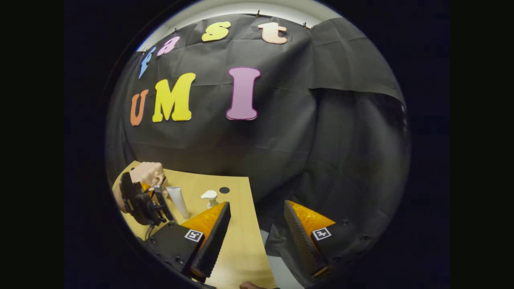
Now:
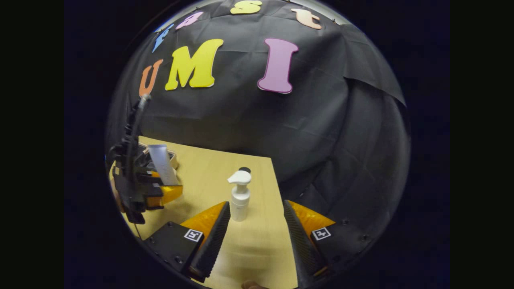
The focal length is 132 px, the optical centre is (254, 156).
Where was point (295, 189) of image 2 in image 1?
[280, 202]
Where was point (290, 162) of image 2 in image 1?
[268, 178]
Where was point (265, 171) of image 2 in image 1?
[242, 189]
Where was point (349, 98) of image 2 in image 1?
[317, 108]
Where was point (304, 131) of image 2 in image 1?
[275, 150]
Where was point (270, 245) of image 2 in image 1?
[247, 250]
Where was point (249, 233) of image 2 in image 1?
[228, 241]
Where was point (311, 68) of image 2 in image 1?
[275, 89]
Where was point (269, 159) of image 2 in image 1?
[246, 178]
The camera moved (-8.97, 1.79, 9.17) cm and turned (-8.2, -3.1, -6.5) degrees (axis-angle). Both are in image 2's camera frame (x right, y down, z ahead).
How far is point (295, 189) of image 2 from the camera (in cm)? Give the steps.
Match in image 1: (280, 202)
Lens distortion: too large to triangulate
Depth ≈ 93.3 cm
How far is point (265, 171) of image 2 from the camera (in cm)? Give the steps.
Match in image 1: (242, 189)
Lens distortion: too large to triangulate
Depth ≈ 62.7 cm
